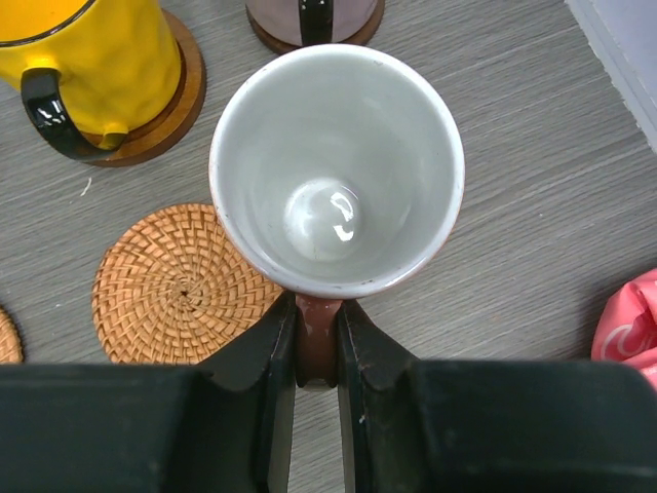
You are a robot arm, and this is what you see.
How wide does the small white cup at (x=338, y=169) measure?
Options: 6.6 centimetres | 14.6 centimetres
6.6 centimetres
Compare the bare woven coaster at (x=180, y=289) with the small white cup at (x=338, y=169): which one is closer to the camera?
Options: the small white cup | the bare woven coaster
the small white cup
